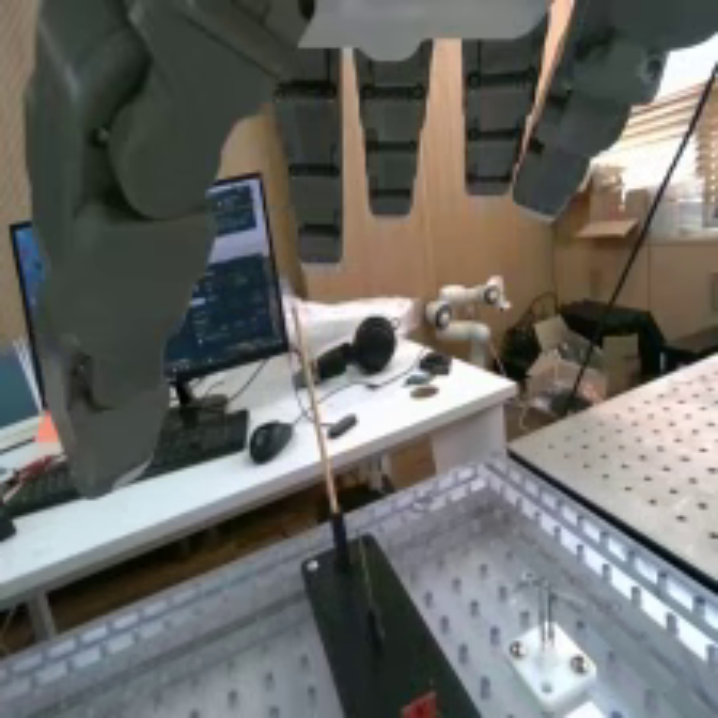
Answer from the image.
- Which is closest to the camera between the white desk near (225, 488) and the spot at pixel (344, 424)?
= white desk near (225, 488)
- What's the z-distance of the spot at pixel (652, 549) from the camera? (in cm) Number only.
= 34.2
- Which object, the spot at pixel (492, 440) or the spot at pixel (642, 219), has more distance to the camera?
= spot at pixel (642, 219)
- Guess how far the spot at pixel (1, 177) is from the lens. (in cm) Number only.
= 232.7
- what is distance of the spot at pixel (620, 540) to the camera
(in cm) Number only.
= 34.6
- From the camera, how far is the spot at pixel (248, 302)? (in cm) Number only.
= 102.7
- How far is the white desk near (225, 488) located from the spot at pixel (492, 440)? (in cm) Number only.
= 49.9
